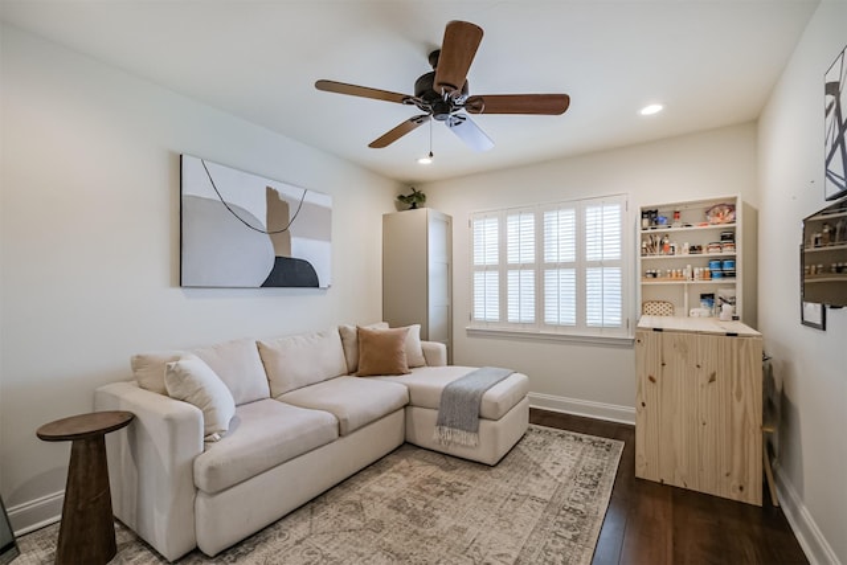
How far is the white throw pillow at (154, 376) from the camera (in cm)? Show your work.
Edge pixels: (132, 356), (184, 356)
Physical span ≈ 29.9 cm
Span in the image = 184 - 132 = 52 px
Focal length ≈ 380 px
Depth = focal length × physical span / span in the image = 380 × 29.9 / 52 = 218.5 cm
